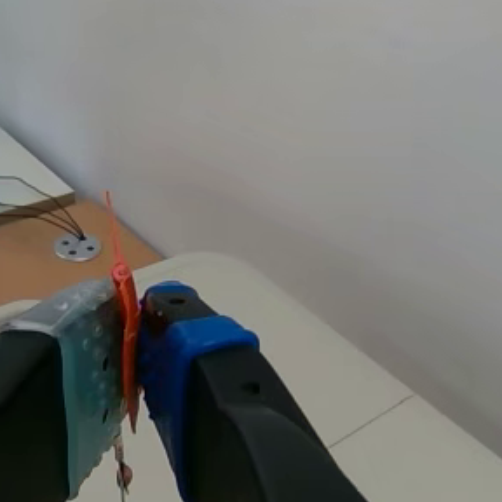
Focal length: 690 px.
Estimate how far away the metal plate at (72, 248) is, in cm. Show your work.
Real size ≈ 7.4 cm
Edge pixels: (54, 247), (101, 247)
Size in pixels = 101 − 54 = 47 px
Depth = focal length × real size ÷ size in pixels = 690 × 7.4 ÷ 47 = 108.6 cm
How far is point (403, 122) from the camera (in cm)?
66.1
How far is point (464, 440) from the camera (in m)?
0.54
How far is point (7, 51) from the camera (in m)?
1.29
